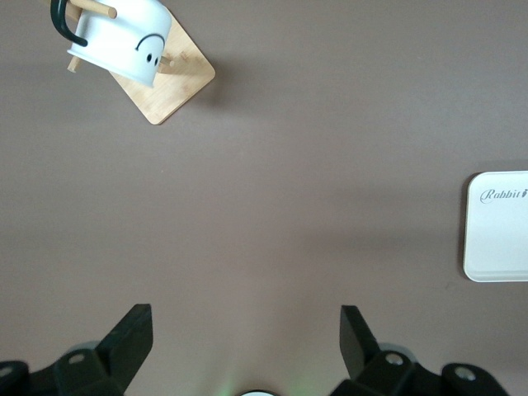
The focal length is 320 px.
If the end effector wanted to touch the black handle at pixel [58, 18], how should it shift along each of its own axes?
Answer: Left 7.3 inches, then up 8.7 inches, then forward 6.0 inches
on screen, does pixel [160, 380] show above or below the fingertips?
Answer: Below
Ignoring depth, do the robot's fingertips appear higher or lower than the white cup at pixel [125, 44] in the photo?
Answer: Lower
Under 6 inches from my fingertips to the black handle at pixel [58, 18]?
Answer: No
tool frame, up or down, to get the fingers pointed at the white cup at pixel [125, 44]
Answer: Up
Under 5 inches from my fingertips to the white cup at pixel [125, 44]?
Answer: No
